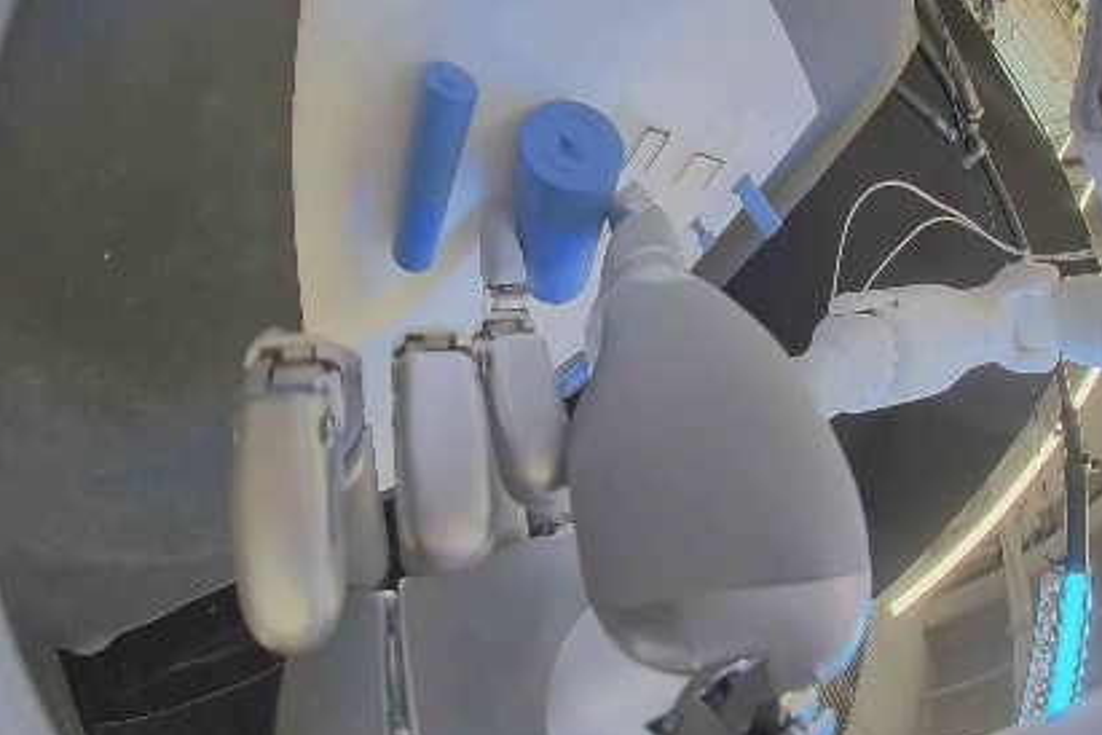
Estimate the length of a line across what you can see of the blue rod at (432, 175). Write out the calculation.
Actual size ≈ 4.9 cm
Opposite edges: (416, 273), (452, 66)
Size in pixels = √((452 − 416)² + (273 − 66)²) = 210 px
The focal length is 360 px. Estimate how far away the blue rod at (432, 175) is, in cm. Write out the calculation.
Depth = focal length × actual size / size in pixels = 360 × 4.9 / 210 = 8.4 cm
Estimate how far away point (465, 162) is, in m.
0.103
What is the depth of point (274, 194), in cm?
7.3
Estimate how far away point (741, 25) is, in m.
0.128
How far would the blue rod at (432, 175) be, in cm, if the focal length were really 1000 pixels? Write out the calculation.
Depth = focal length × actual size / size in pixels = 1000 × 4.9 / 210 = 23.3 cm
